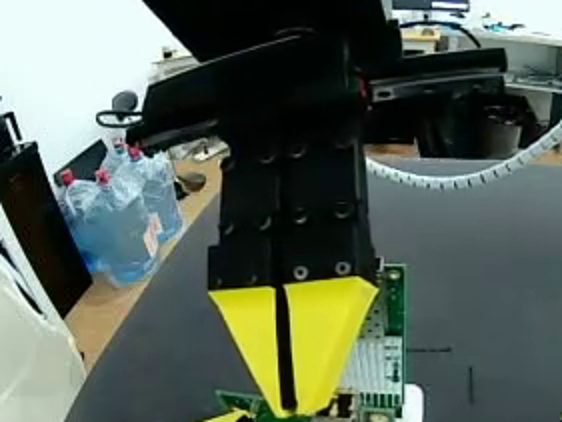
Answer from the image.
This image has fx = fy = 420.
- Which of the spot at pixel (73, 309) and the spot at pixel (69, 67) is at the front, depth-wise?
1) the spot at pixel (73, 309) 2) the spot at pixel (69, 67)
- 1
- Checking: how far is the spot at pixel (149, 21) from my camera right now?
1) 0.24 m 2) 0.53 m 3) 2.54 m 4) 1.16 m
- 3
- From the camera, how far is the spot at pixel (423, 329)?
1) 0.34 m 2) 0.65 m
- 1
